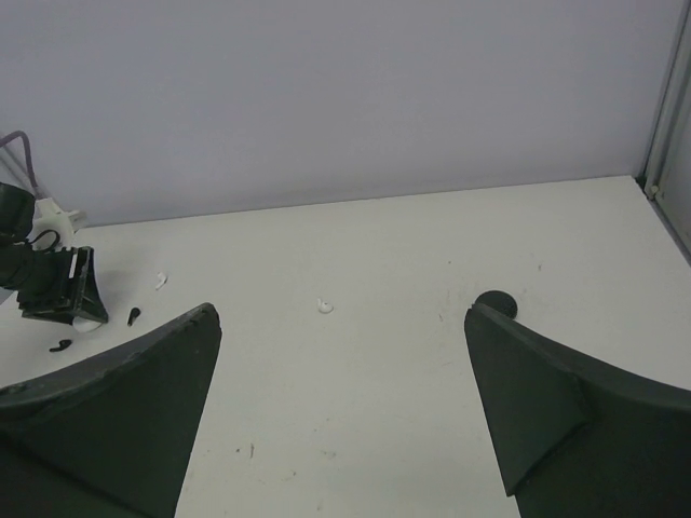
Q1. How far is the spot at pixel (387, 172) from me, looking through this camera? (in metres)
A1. 0.744 m

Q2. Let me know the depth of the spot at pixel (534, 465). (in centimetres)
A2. 9.7 cm

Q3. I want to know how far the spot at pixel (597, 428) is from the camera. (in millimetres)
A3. 73 mm

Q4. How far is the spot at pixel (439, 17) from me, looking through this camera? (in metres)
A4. 0.573 m

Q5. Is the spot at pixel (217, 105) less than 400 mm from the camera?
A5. no

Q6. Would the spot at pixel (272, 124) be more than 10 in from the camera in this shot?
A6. yes

